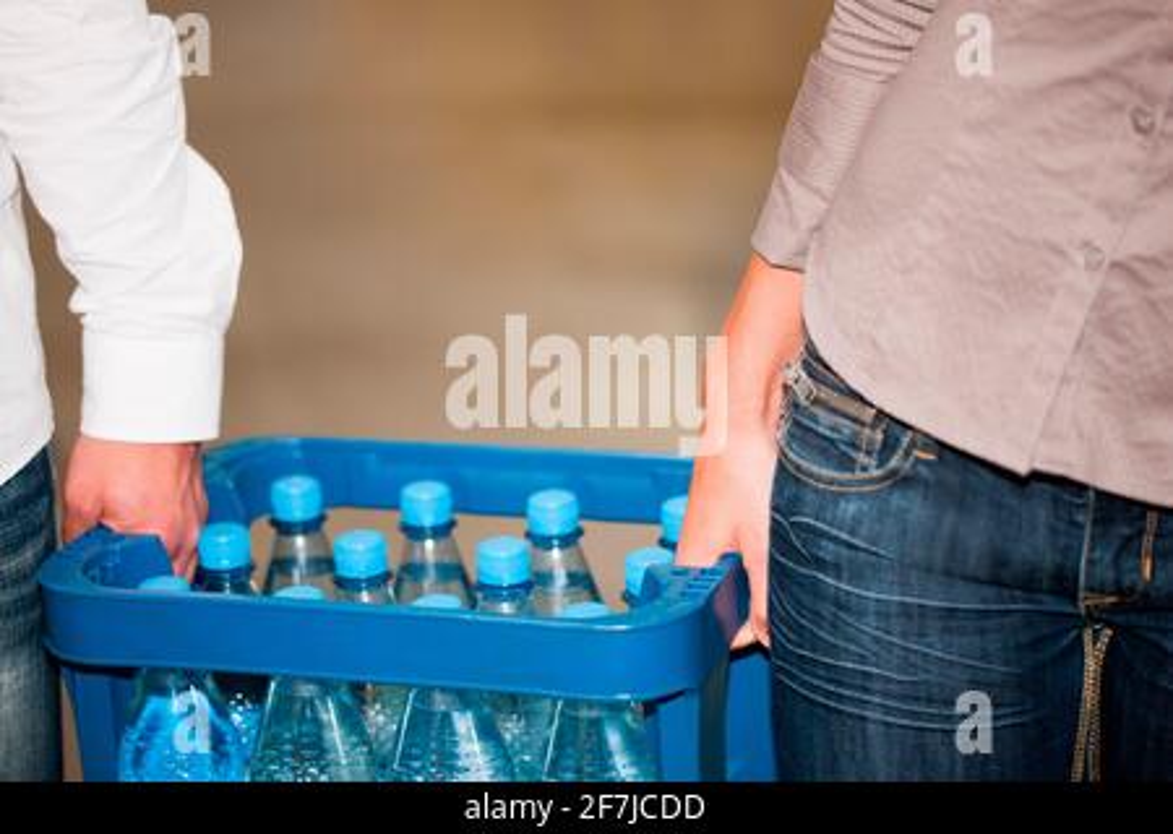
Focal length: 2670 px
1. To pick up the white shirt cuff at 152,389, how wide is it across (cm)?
Roughly 7.8 cm
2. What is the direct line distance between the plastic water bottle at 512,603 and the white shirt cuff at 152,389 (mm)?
Roughly 243 mm
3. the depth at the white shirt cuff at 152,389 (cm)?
Roughly 153.5 cm
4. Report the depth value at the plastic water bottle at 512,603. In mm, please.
Roughly 1568 mm
